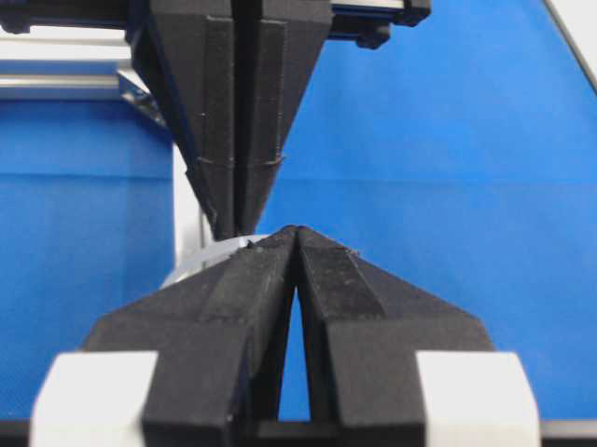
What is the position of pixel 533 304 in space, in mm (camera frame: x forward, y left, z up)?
(292, -121, -42)

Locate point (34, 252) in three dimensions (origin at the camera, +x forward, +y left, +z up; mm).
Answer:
(270, 115, -15)

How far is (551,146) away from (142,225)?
256mm

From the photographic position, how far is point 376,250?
30.0cm

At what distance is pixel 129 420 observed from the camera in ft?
0.201

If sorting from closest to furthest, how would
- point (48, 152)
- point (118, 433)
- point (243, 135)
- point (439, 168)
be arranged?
point (118, 433) < point (243, 135) < point (48, 152) < point (439, 168)

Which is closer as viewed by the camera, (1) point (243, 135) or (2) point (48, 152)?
(1) point (243, 135)

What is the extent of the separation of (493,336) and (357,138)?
0.456ft

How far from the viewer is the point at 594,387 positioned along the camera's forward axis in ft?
0.870

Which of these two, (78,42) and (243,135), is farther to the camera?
(78,42)

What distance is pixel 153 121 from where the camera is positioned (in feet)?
1.102

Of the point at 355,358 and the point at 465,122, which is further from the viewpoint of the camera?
the point at 465,122

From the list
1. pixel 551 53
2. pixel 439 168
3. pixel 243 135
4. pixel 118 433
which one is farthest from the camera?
pixel 551 53

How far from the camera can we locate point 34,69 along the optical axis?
0.320 m

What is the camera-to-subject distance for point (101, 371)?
0.067 m

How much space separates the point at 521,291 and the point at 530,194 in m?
0.073

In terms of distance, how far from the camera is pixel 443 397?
0.209 ft

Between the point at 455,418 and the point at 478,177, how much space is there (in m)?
0.302

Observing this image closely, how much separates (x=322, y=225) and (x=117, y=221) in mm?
102

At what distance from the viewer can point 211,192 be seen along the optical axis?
196mm

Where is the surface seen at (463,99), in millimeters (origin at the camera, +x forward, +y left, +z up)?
(391, -116, 80)

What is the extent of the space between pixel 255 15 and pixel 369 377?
144 millimetres

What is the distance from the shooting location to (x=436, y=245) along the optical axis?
307 mm
